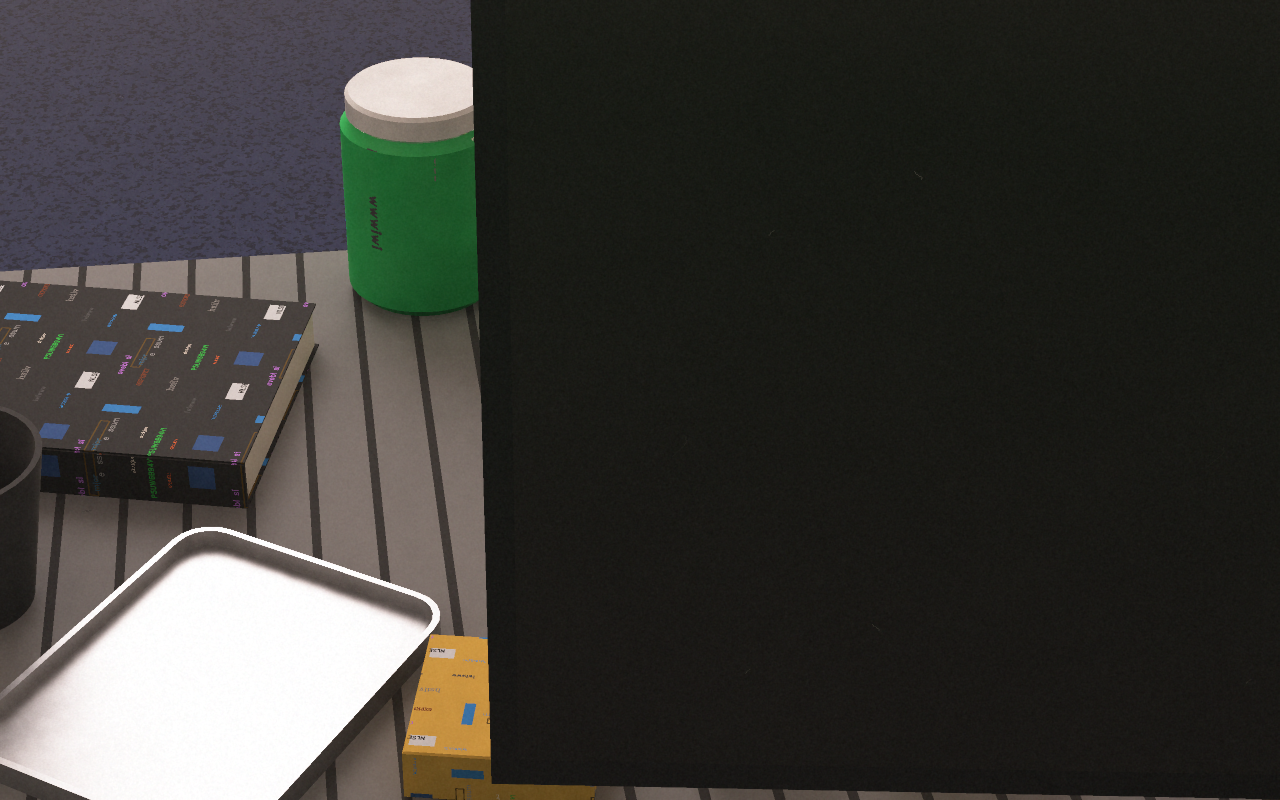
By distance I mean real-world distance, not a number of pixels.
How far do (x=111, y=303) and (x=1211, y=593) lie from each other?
699mm

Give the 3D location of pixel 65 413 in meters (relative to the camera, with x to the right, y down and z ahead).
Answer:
(-0.283, 0.007, 1.126)

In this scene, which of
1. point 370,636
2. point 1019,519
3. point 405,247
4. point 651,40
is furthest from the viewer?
point 405,247

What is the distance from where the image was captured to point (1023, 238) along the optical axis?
0.628 m

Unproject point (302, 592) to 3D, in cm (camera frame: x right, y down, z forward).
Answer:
(-15.5, 8.8, 104.8)

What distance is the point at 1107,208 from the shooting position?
2.041 ft

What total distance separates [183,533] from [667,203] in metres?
0.512

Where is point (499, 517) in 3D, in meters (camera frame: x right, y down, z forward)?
(-0.042, 0.035, 0.683)

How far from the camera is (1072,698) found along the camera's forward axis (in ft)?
2.357

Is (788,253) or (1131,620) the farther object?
(1131,620)

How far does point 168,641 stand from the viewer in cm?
101.7

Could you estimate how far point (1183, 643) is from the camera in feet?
2.315

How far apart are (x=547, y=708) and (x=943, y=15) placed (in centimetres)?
26.1

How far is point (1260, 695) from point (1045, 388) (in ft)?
0.456

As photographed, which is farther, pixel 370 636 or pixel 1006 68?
pixel 370 636

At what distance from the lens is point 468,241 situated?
1238 millimetres

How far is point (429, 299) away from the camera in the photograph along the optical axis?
1.247m

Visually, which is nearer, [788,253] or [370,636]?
[788,253]

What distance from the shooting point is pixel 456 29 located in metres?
3.127

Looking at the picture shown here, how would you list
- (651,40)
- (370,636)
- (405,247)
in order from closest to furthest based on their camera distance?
(651,40)
(370,636)
(405,247)

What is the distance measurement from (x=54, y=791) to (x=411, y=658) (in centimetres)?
16.2

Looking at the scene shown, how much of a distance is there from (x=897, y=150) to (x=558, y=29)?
0.097 metres

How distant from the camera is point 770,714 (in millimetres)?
724
